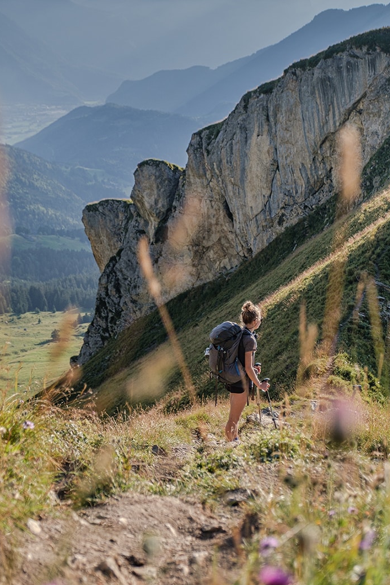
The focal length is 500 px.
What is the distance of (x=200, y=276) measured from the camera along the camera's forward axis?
6424 centimetres

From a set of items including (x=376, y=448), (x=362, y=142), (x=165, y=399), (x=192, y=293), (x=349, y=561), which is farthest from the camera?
(x=192, y=293)

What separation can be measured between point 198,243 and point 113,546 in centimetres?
6032

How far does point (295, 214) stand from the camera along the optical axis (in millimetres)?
53171

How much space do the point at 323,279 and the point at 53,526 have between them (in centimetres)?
1755

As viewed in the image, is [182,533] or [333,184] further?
[333,184]

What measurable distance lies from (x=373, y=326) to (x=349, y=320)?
0.95 metres

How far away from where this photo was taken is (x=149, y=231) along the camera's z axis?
69.5m

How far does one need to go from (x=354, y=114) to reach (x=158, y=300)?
3308 cm

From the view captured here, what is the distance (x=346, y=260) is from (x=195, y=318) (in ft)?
118

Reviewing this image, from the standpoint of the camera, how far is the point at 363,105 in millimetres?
47850

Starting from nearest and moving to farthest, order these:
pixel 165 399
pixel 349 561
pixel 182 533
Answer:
pixel 349 561 → pixel 182 533 → pixel 165 399

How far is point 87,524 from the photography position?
4.46 m

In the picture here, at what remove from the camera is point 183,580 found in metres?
3.42

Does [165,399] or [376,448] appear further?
[165,399]

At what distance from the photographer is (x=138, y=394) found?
109ft

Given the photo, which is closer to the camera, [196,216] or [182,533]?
[182,533]

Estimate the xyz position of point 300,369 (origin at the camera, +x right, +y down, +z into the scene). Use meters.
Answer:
(2.36, 1.73, 11.48)

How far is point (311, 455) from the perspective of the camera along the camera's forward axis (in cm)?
600

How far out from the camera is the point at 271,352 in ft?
57.7

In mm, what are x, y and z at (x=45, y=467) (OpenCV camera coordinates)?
(-1493, 1740, 5109)

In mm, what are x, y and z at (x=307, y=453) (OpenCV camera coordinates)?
(1332, 1902, 6108)

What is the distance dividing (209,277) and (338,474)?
58528 millimetres
